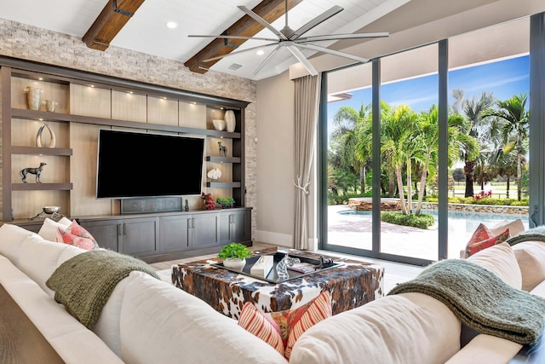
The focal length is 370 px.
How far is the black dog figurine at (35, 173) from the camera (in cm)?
444.9
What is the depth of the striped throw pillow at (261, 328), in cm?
107.5
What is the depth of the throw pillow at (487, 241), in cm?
251.6
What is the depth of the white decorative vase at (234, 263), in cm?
314.3
